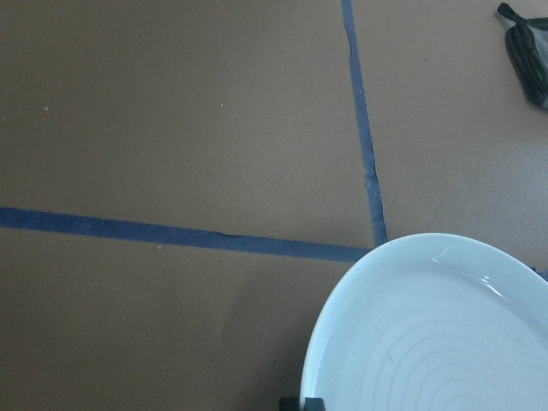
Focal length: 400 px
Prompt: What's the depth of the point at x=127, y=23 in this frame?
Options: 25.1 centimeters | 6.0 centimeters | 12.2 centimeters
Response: 25.1 centimeters

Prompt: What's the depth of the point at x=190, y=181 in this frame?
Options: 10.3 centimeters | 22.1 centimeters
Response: 22.1 centimeters

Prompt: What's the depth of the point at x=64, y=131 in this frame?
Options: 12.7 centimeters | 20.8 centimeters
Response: 20.8 centimeters

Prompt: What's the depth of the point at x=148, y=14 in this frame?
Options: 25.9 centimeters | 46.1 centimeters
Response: 25.9 centimeters

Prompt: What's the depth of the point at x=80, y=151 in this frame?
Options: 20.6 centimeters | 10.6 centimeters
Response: 20.6 centimeters

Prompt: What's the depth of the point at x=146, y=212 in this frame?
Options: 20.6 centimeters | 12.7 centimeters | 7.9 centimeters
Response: 20.6 centimeters

